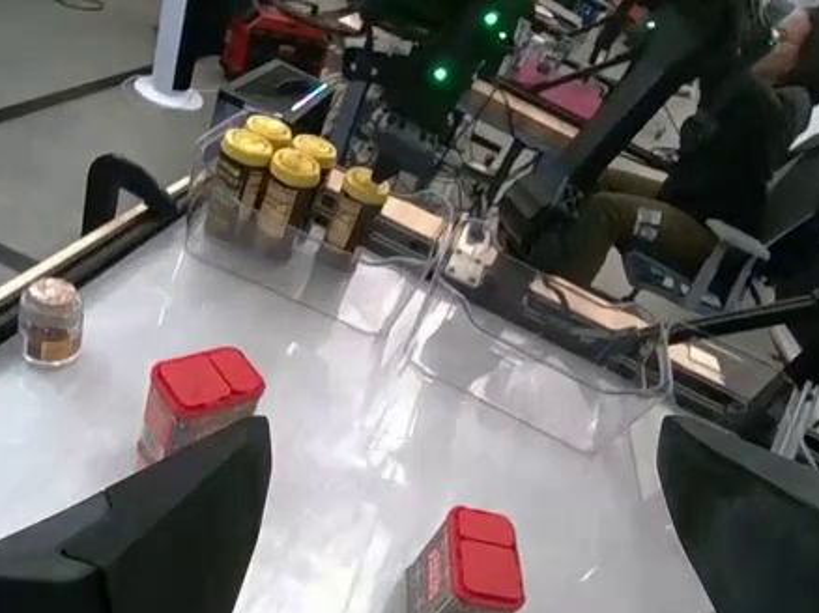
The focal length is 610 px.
From one end to the other, the yellow-lidded seasoning jar seen at (247, 150) is roughly one hundred eleven millimetres.
Given the yellow-lidded seasoning jar seen at (247, 150) and the red paprika tin seen at (462, 572), the farther one from the lens is the yellow-lidded seasoning jar.
The yellow-lidded seasoning jar seen at (247, 150) has a width of forty-seven millimetres.
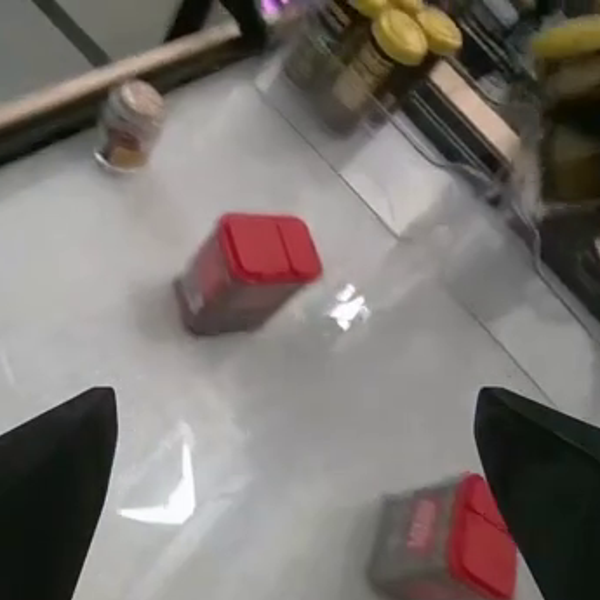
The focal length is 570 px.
From one end to the other, the small jar seen at (133, 113) is roughly sixty-five millimetres.
Given the small jar seen at (133, 113) and the yellow lid seen at (395, 32), the farther one from the lens is the yellow lid.
The small jar seen at (133, 113) has a width of forty millimetres.
